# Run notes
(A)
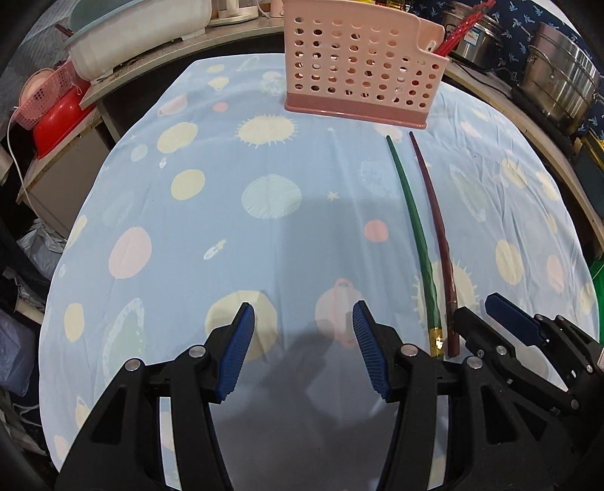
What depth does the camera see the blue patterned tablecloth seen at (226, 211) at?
~7.0 inches
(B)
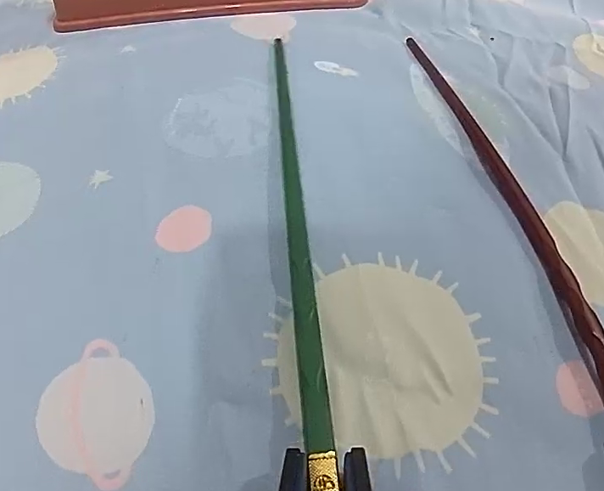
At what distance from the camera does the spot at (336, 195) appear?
~7.3 inches
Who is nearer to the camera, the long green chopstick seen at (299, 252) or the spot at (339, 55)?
The long green chopstick seen at (299, 252)
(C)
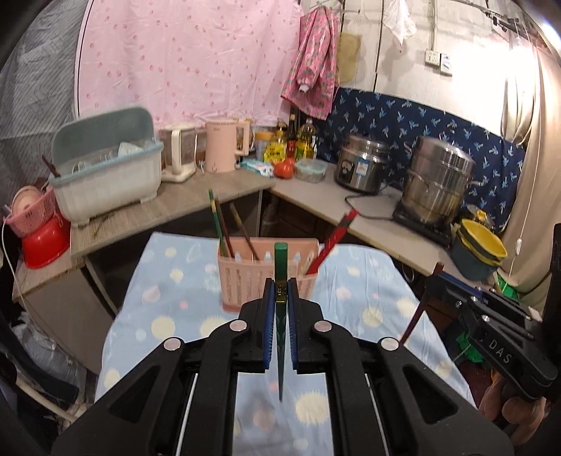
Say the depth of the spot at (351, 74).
~42.2 inches
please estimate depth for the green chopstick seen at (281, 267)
~4.6 inches
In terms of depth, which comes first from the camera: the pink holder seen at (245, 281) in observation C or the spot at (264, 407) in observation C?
The spot at (264, 407) in observation C
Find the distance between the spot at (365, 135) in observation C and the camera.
~36.4 inches
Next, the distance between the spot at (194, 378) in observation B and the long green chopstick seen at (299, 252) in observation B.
~2.1 inches
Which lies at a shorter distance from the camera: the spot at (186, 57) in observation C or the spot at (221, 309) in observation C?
The spot at (221, 309) in observation C
